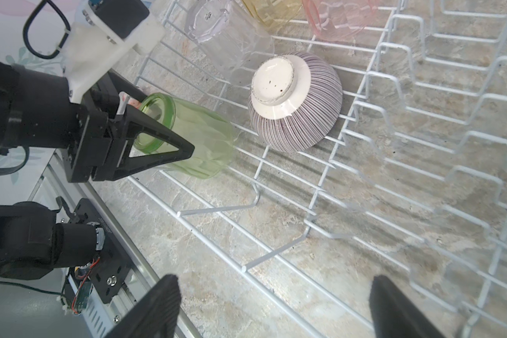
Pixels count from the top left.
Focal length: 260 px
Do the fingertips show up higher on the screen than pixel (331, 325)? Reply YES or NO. YES
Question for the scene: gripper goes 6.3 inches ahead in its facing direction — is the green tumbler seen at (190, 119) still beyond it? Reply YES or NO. YES
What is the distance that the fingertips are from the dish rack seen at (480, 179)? 9.0 inches
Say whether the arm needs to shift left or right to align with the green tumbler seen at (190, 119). Left
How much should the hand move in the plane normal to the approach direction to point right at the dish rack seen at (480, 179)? 7.3 inches to the right / 1.7 inches down
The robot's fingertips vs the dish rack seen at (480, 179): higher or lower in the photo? Lower
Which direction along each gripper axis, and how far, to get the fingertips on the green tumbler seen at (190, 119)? 3.6 inches to the left / 0.9 inches down / 8.2 inches forward
